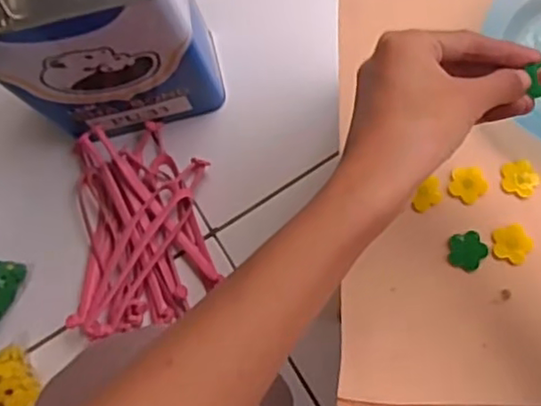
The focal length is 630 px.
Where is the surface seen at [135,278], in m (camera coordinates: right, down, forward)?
(-0.126, 0.070, 0.631)

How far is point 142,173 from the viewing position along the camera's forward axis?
2.167 ft

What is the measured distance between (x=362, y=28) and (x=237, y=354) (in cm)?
26.1

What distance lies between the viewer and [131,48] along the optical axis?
523 millimetres

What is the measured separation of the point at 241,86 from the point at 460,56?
15.63 inches

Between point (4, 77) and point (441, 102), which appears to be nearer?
point (441, 102)

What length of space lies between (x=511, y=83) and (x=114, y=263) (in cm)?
45.5

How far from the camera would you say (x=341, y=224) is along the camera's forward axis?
0.841 ft

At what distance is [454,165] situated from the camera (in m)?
0.395

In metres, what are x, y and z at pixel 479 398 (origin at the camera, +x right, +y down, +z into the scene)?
(0.119, 0.110, 0.362)

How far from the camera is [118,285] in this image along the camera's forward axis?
24.80 inches

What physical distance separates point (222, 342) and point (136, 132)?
1.515 ft

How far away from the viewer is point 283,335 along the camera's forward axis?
258 mm

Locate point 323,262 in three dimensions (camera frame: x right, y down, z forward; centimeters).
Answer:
(2.2, 2.4, 25.8)

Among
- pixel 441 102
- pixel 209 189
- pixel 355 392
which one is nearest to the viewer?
pixel 441 102

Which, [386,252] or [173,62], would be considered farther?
[173,62]

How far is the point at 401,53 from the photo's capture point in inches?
11.36

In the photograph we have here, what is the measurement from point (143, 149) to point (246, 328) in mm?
452

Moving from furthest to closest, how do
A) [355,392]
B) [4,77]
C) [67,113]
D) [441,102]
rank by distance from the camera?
[67,113] > [4,77] > [355,392] > [441,102]

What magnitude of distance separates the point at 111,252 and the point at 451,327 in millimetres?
380

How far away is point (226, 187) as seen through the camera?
0.673 metres

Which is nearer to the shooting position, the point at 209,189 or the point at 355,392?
the point at 355,392

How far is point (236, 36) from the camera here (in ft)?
2.218
